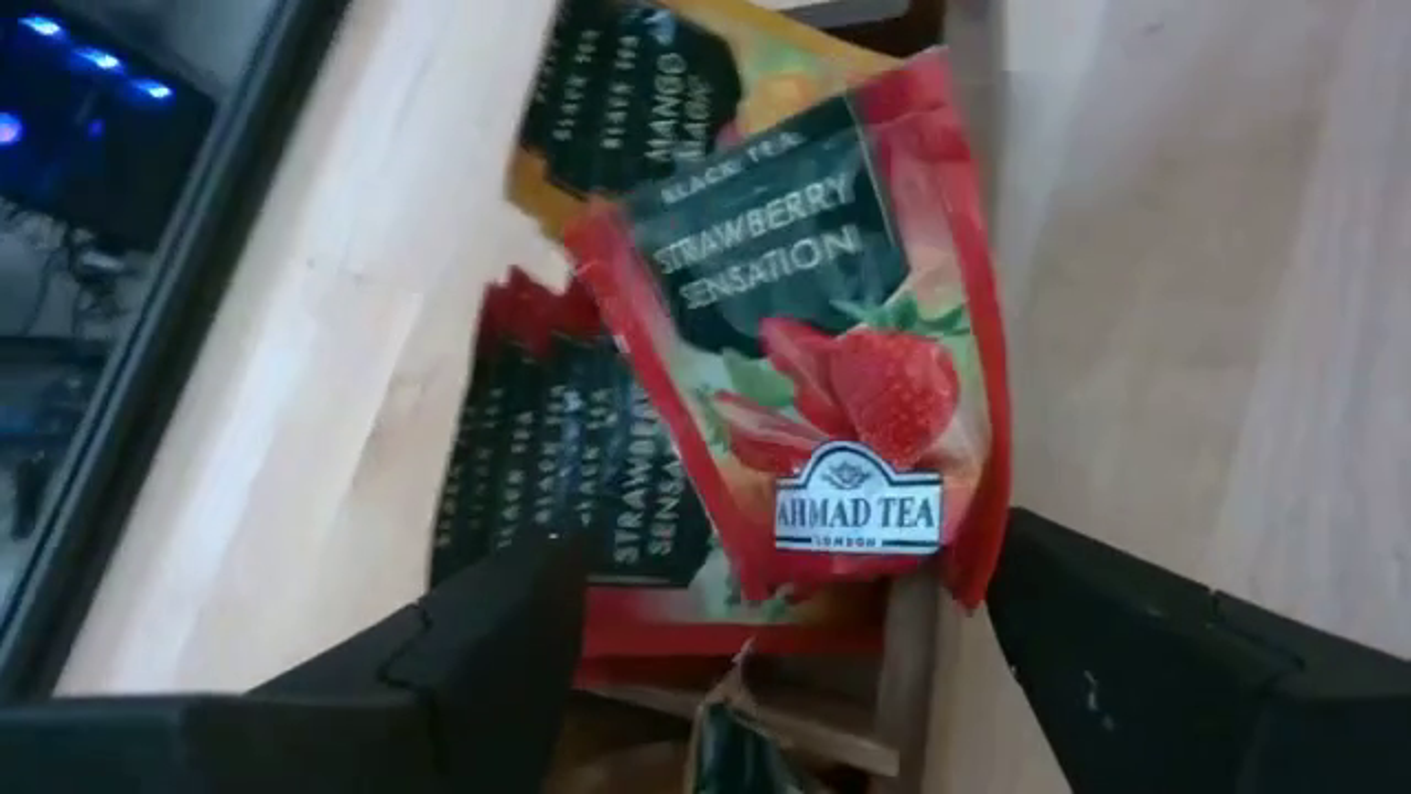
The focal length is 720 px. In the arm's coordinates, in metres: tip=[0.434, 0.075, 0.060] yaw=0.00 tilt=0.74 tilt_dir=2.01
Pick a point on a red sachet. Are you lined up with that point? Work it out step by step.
Red sachet: pixel (816, 351)
Going straight down, the gripper lands at: (777, 527)
Offset right in the picture ≈ 0.010 m
Offset up in the picture ≈ 0.022 m
Picture right, in the arm's axes = (cos(yaw), sin(yaw)) = (cos(0.00), sin(0.00)) = (1.000, 0.000)
Picture up, in the arm's axes = (-sin(yaw), cos(yaw)) = (0.000, 1.000)
Move = offset right · picture right + offset up · picture up = 0.010 · (1.000, 0.000) + 0.022 · (0.000, 1.000) = (0.010, 0.022) m
Target = tip + move = (0.434, 0.075) + (0.010, 0.022) = (0.444, 0.097) m
Length of the move = √(0.010² + 0.022²) = 0.024 m
Lined up (within 0.02 m)? 0.024 ≥ 0.02, so no
